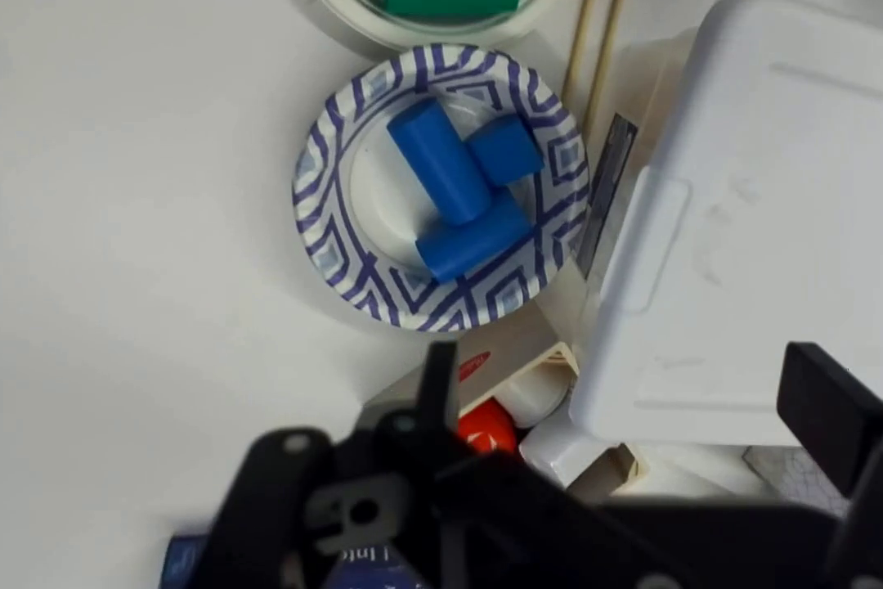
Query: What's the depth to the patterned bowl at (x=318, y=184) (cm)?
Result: 28.0 centimetres.
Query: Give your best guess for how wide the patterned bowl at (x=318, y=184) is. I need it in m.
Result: 0.147 metres.
